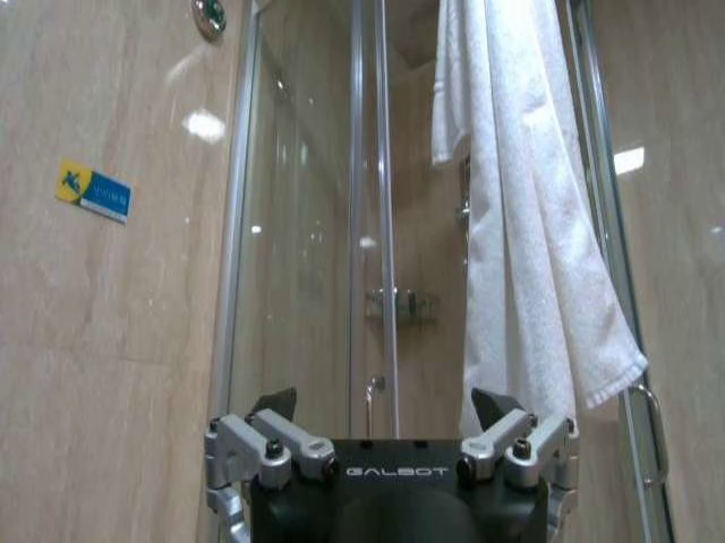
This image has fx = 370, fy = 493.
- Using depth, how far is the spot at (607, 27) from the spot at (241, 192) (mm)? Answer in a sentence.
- The distance separating the spot at (607, 27) and the spot at (241, 192) is roughly 1371 millimeters.
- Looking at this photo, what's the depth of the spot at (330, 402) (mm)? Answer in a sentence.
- The depth of the spot at (330, 402) is 739 millimeters.
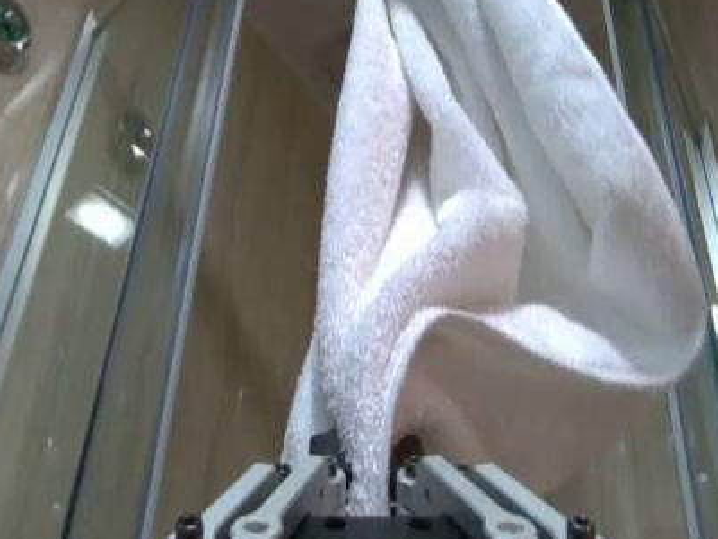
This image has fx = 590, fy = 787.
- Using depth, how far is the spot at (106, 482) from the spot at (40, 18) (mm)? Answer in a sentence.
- The distance separating the spot at (106, 482) and the spot at (40, 18) is roughly 760 millimeters.
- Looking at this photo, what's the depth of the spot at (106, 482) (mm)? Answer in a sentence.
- The depth of the spot at (106, 482) is 540 millimeters.
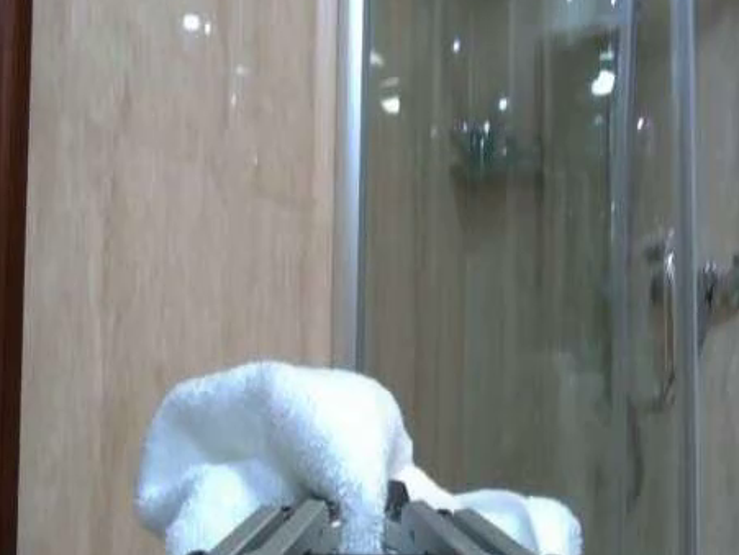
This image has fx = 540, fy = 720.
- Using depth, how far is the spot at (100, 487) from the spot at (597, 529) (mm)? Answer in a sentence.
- The distance separating the spot at (100, 487) and the spot at (597, 529) is roughly 594 millimeters.
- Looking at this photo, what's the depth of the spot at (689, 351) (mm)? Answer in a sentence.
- The depth of the spot at (689, 351) is 660 millimeters.
